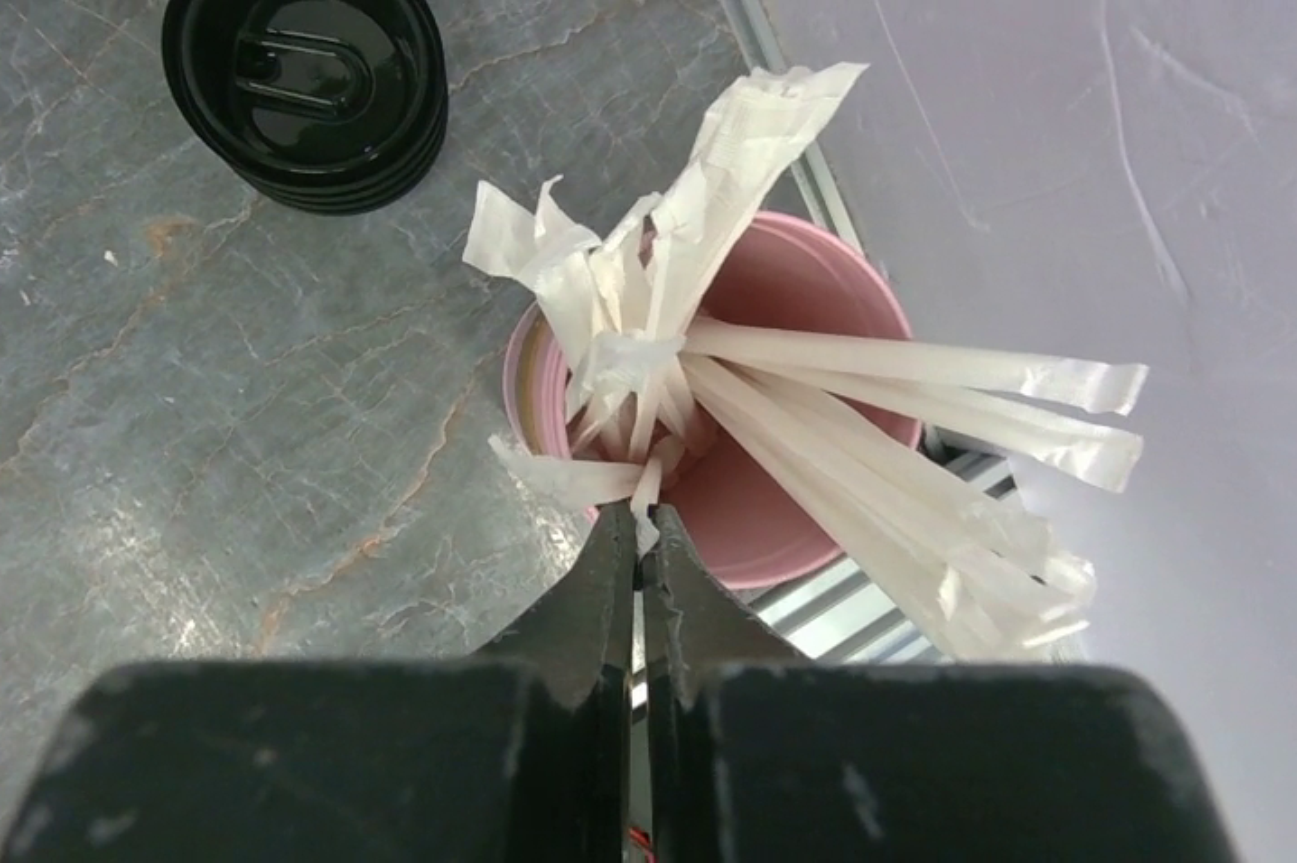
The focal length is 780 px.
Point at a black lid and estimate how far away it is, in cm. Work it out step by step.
Pixel: (304, 76)
Opposite edges: (177, 104), (447, 104)
Size in pixels = 447 - 177 = 270 px
Real size ≈ 8.8 cm
Distance = focal length * real size / size in pixels = 780 * 8.8 / 270 = 25.4 cm
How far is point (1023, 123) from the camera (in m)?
0.297
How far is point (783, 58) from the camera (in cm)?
36.7
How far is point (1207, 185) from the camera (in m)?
0.244
